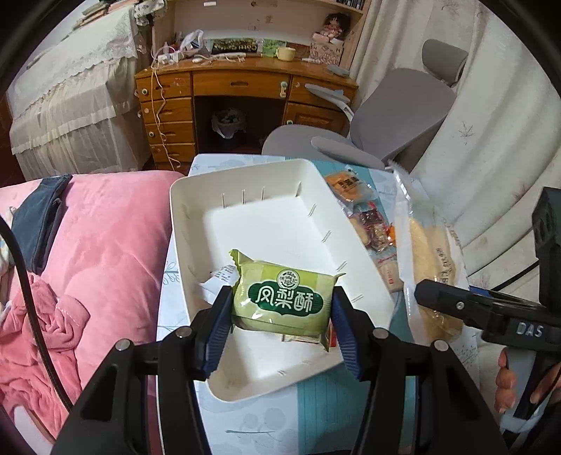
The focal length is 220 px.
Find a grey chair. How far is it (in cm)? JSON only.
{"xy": [386, 116], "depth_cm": 65.2}
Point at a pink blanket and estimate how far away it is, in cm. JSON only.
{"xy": [105, 245], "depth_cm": 43.6}
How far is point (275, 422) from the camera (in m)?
0.22
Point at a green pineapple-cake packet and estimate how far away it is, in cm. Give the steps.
Location: (284, 301)
Opposite edges: (233, 287), (330, 309)
Span in the image = √((330 − 233)² + (309 − 287)²) = 99 px
Physical span ≈ 5.1 cm
Distance = focal length × physical span / span in the image = 220 × 5.1 / 99 = 11.3 cm
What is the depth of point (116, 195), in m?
0.51
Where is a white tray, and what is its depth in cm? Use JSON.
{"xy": [281, 182], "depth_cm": 39.2}
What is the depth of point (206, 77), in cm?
79.3
